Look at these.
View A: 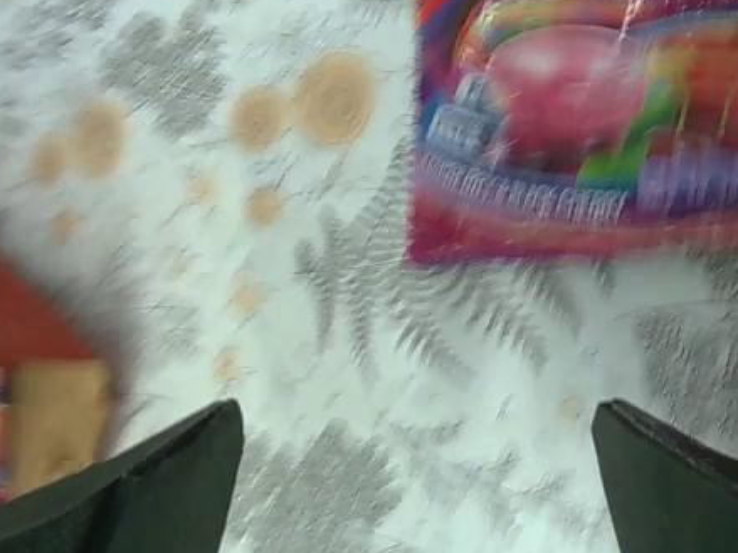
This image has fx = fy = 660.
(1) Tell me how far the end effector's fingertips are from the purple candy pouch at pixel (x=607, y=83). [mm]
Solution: 121 millimeters
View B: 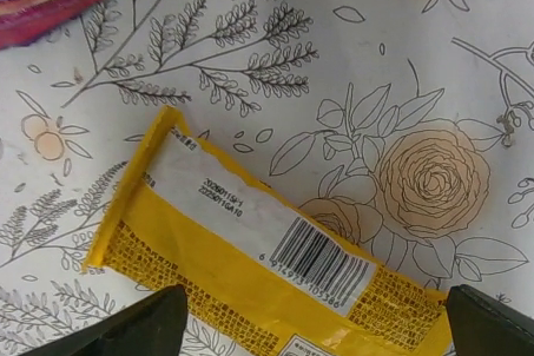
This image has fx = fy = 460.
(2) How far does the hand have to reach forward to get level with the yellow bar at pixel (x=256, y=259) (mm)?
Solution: 8 millimeters
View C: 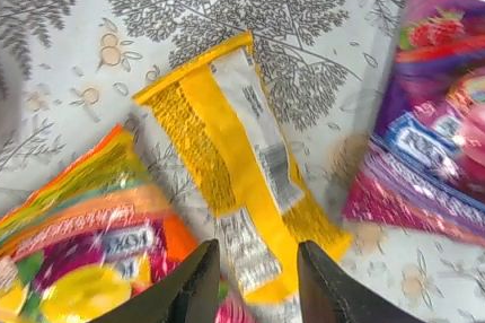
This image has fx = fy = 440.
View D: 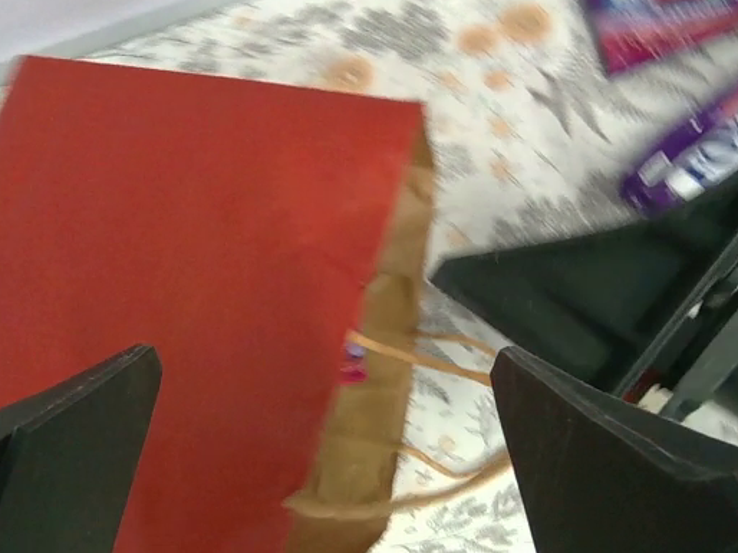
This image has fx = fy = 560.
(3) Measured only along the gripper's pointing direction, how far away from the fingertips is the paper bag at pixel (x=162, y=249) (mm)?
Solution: 92 millimeters
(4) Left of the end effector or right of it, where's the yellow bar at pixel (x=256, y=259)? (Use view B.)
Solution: Left
